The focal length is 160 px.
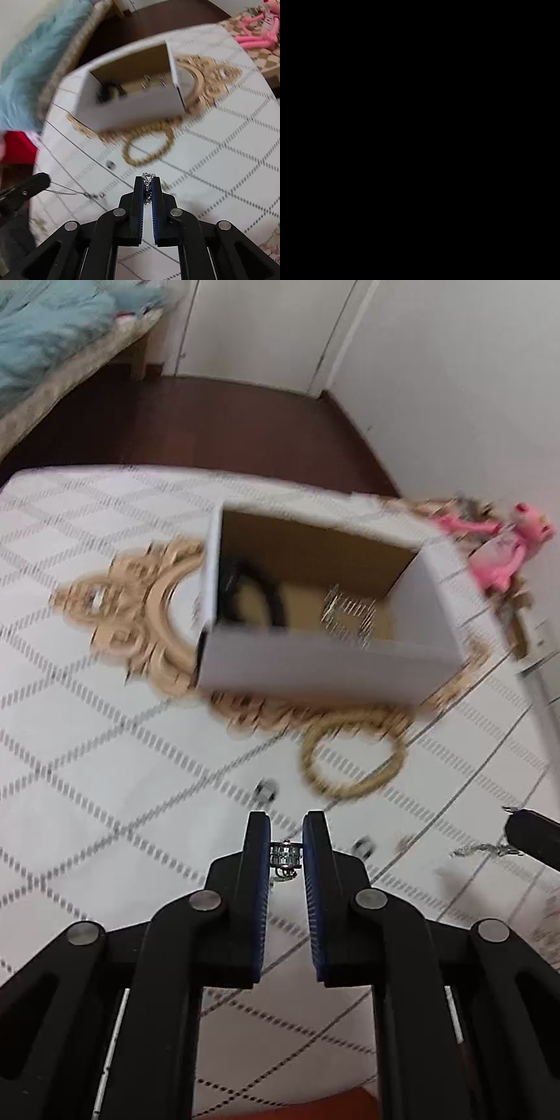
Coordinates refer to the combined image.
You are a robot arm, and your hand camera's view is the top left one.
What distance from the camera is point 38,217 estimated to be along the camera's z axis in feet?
0.95

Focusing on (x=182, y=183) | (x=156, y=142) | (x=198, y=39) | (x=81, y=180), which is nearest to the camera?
(x=182, y=183)

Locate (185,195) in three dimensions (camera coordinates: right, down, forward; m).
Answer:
(0.061, 0.073, 0.194)

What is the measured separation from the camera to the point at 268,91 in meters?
0.19

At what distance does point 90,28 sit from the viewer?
885 mm

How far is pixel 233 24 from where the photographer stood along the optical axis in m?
0.54

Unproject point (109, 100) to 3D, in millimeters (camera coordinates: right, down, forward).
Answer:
(-66, -84, 326)

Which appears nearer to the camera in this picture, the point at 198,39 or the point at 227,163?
the point at 227,163

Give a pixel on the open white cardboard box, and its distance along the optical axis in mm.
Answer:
(133, 111), 235 mm

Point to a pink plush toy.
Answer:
(260,29)

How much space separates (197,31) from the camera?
1.058 feet

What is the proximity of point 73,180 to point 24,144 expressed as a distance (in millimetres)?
482

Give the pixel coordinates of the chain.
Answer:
(89, 196)

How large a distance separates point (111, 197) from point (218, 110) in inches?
8.61

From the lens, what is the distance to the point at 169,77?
0.937ft

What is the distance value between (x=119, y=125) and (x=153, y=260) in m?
0.23

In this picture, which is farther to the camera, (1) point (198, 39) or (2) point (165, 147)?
(1) point (198, 39)

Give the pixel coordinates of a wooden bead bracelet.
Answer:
(148,146)

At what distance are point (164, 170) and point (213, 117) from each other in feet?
0.36

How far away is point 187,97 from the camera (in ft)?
0.83

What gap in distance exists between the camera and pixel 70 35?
0.71 meters
